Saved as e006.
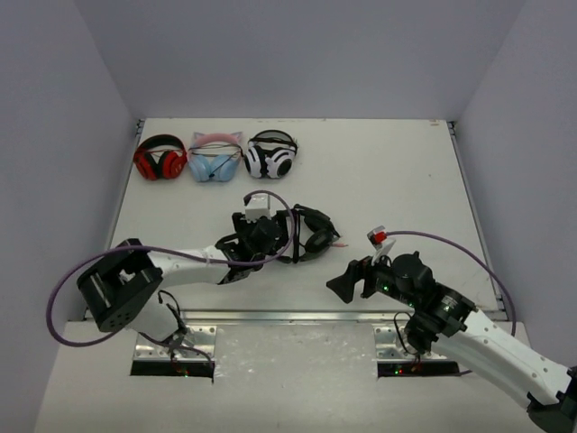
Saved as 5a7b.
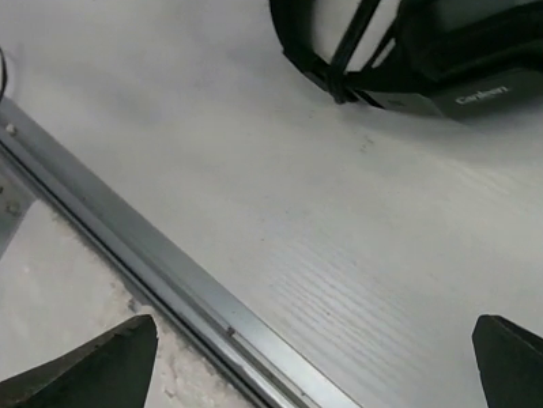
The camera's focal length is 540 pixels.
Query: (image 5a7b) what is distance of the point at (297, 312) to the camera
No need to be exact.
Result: 288 mm
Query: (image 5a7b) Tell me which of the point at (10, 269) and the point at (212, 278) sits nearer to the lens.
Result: The point at (212, 278)
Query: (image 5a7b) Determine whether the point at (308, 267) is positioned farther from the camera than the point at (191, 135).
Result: No
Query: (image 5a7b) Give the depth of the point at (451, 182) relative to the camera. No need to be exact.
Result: 260 mm
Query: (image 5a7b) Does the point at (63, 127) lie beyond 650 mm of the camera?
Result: No
